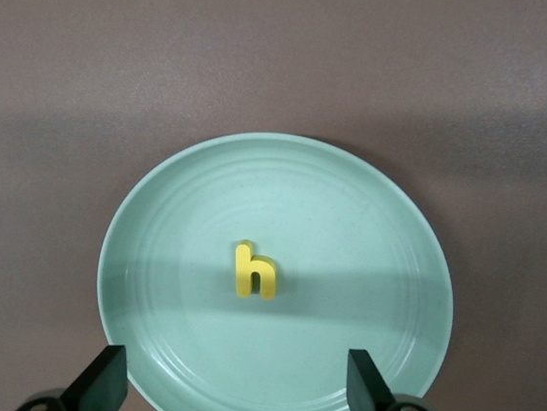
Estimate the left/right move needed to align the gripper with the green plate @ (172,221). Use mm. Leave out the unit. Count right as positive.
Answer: -43
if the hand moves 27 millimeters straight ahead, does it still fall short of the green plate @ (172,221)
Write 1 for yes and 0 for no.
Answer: 1
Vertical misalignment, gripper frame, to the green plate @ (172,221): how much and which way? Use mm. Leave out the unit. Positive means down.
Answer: -59
